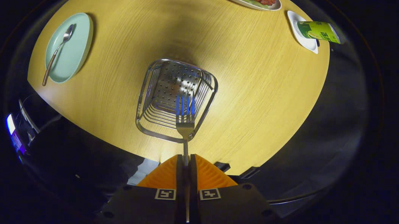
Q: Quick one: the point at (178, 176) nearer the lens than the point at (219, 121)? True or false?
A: true
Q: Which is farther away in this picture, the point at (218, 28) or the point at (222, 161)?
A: the point at (222, 161)
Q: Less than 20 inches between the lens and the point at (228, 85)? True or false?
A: true
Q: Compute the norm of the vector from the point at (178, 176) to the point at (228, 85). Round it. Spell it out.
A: eight inches
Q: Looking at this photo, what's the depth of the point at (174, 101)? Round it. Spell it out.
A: nine inches
